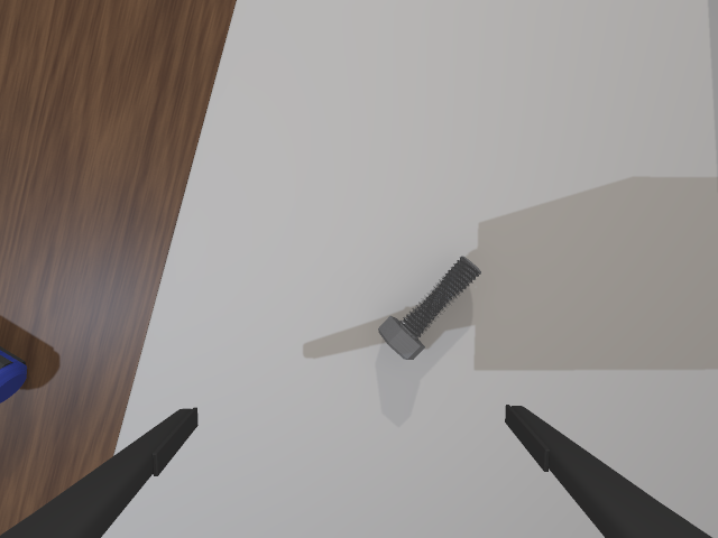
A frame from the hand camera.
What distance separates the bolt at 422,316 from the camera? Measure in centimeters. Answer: 16.0 cm
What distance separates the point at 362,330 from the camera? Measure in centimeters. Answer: 17.4 cm
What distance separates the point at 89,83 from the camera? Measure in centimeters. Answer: 16.0 cm
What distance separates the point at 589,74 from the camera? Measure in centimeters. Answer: 16.2 cm
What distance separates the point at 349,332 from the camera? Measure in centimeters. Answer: 17.4 cm
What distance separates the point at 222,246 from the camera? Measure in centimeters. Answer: 16.8 cm
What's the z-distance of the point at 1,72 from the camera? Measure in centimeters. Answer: 15.9 cm
